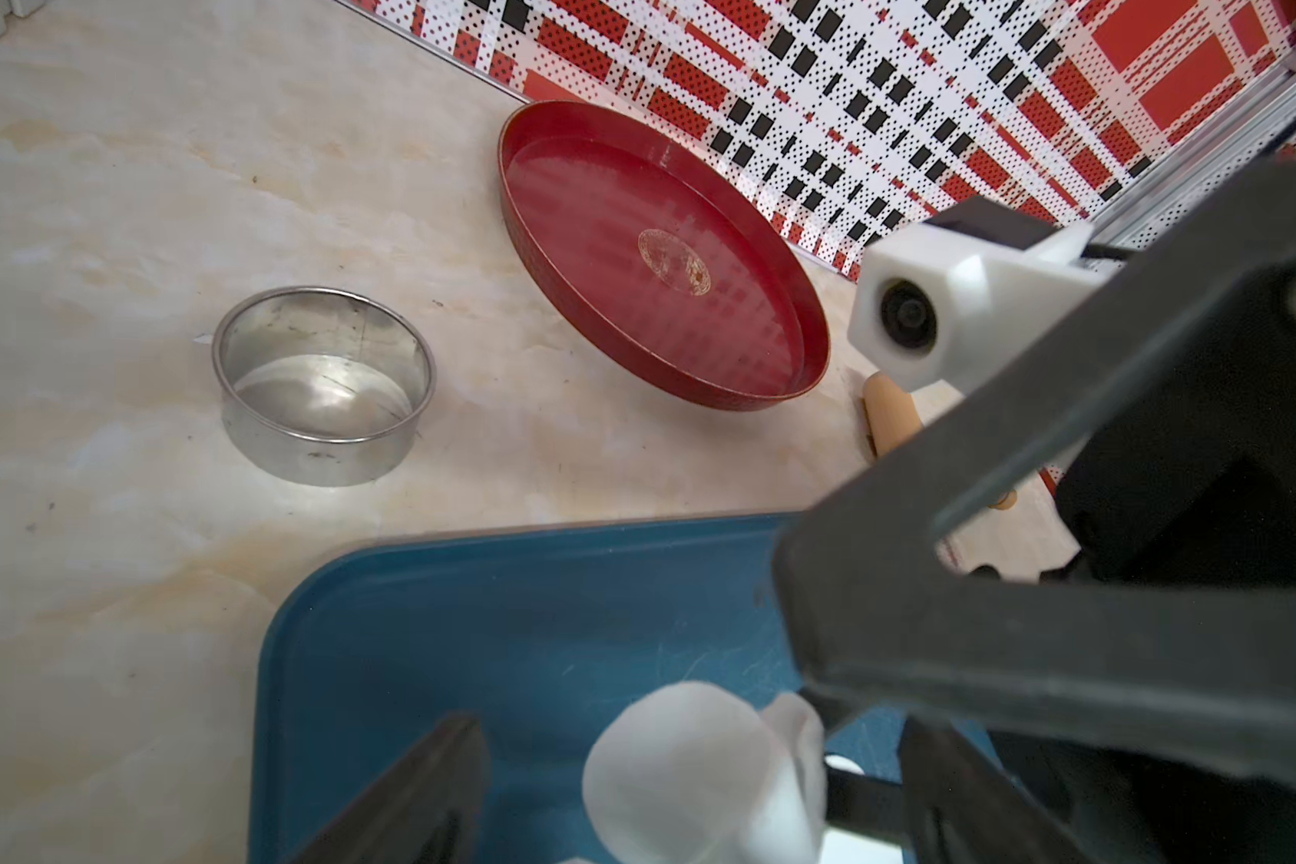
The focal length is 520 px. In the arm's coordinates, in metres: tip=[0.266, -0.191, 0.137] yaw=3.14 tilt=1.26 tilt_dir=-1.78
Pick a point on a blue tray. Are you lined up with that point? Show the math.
Blue tray: pixel (528, 630)
Going straight down, the gripper lands at: (672, 749)
Gap right in the picture ≈ -0.001 m
Gap up in the picture ≈ 0.063 m
Picture right, in the arm's axes = (cos(yaw), sin(yaw)) = (cos(3.14), sin(3.14)) = (-1.000, 0.002)
Picture up, in the arm's axes = (-sin(yaw), cos(yaw)) = (-0.002, -1.000)
Move = gap right · picture right + gap up · picture up = -0.001 · (-1.000, 0.002) + 0.063 · (-0.002, -1.000) = (0.001, -0.063) m
New position = tip + move = (0.266, -0.191) + (0.001, -0.063) = (0.267, -0.254) m
Length of the move = √(0.001² + (-0.063)²) = 0.063 m
Lined up (within 0.02 m)? 0.063 ≥ 0.02, so no
